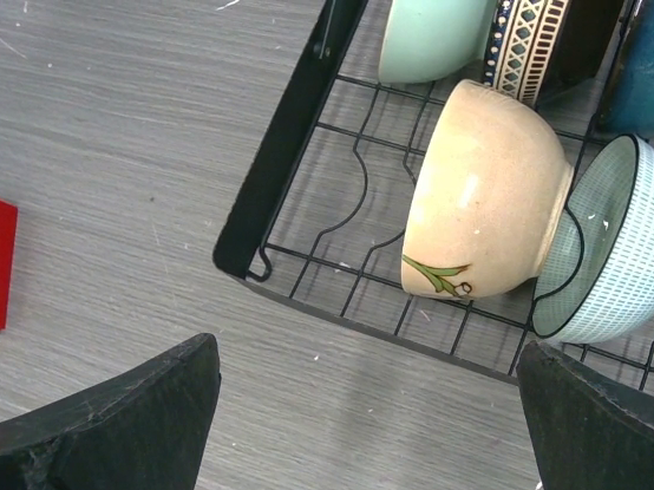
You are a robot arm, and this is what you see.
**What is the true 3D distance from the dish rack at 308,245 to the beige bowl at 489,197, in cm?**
I get 16.3 centimeters.

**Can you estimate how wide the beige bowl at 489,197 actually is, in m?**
0.069 meters

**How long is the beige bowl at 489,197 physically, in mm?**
About 96 millimeters, I think.

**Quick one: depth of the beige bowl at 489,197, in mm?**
Estimated at 224 millimeters.

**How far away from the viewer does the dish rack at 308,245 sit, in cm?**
I'd say 35.5 centimeters.

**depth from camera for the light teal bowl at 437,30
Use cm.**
Close to 27.6 centimeters.

